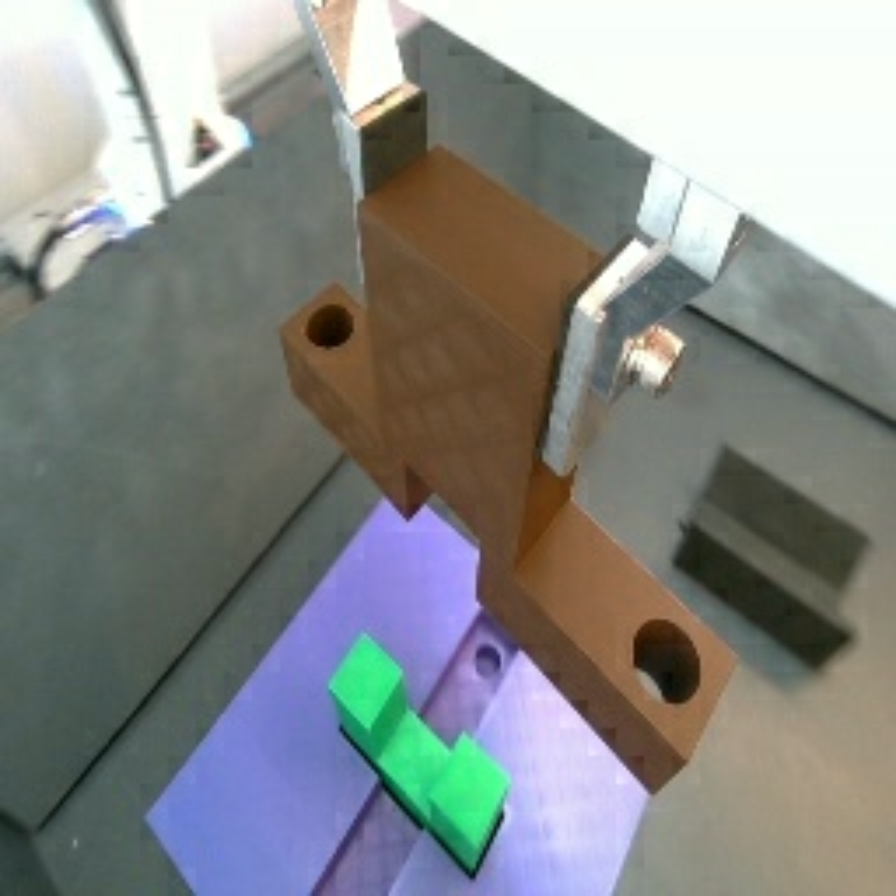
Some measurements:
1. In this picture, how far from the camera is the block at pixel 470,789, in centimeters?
27.3
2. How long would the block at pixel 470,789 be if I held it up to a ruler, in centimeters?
4.7
